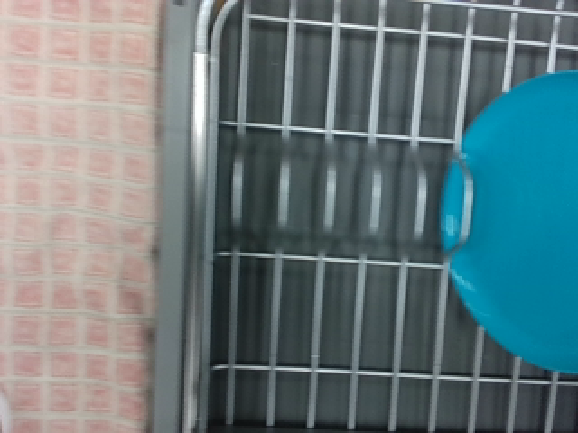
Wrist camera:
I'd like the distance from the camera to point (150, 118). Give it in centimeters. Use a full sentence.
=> Point (150, 118) sits 32.2 centimetres from the camera.
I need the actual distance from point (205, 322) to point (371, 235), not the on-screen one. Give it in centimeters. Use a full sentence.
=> Measured point to point, point (205, 322) and point (371, 235) are 14.0 centimetres apart.
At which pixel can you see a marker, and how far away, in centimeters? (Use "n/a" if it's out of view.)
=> n/a
